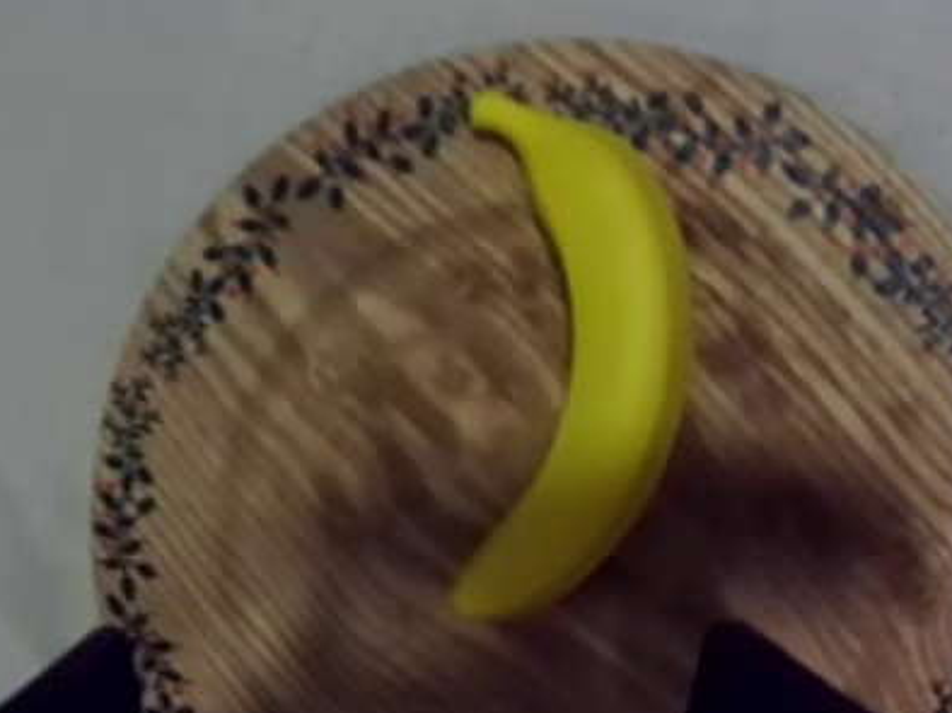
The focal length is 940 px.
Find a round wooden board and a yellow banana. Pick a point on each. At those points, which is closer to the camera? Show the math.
Round wooden board: at (332, 419), depth ~ 32.5 cm
Yellow banana: at (602, 196), depth ~ 27.3 cm
Compare the depths: 27.3 < 32.5
Answer: yellow banana
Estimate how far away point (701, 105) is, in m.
0.27
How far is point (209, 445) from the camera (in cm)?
33.7
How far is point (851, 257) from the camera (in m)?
0.26
